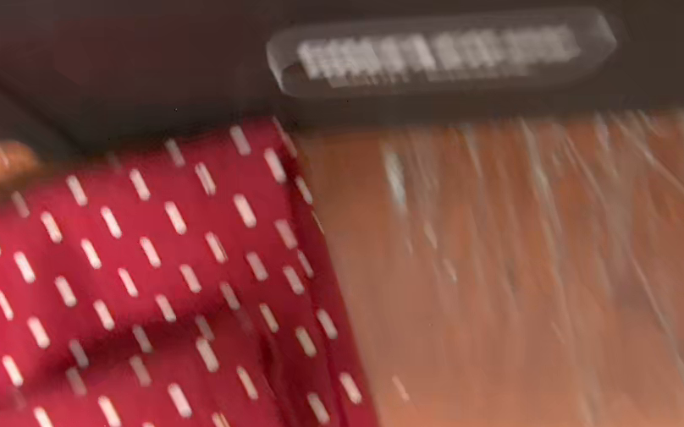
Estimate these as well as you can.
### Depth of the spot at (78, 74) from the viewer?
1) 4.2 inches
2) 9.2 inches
1)

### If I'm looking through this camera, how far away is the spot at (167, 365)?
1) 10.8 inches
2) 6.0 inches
2)

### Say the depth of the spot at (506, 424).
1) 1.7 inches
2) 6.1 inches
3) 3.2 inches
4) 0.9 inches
2)

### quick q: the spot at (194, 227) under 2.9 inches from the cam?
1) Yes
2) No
2)

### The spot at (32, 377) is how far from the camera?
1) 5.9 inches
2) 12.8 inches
1)

